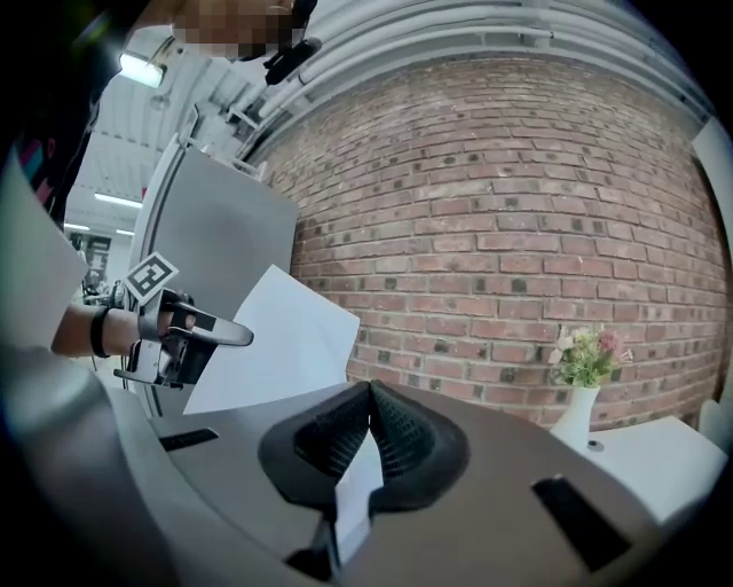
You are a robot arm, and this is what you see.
Operator: Would you say the surface at (221, 273) sits under 0.25 meters away from the camera?
Options: No | Yes
Robot: No
Operator: Tell me how far into the scene the surface at (435, 180) sits, measured from the camera.
Options: 0.130 meters | 0.504 meters | 0.066 meters | 0.256 meters
Robot: 0.504 meters
Operator: how far between the surface at (483, 295) and the surface at (221, 273)
Options: 0.807 meters | 1.453 meters
Robot: 0.807 meters
Operator: If I'm looking through this camera, how far away is the surface at (394, 197)?
Options: 1.373 meters | 0.887 meters | 0.573 meters
Robot: 0.573 meters
Operator: If I drew a straight line from the surface at (360, 351) to the surface at (394, 197), how long would it be?
Options: 0.566 meters | 0.367 meters
Robot: 0.566 meters
Operator: Tell me the distance from the camera to the surface at (360, 351).
Options: 1.287 meters | 0.599 meters | 0.279 meters
Robot: 0.599 meters
Operator: Give the depth of the surface at (252, 163) relative to the camera.
Options: 2.700 meters | 1.345 meters | 0.670 meters | 0.334 meters
Robot: 1.345 meters
